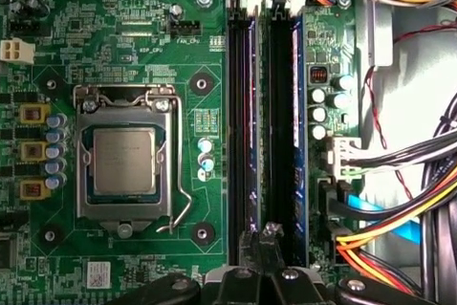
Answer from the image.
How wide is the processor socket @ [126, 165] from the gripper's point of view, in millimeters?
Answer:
30
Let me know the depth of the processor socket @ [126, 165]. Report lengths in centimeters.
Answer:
18.5
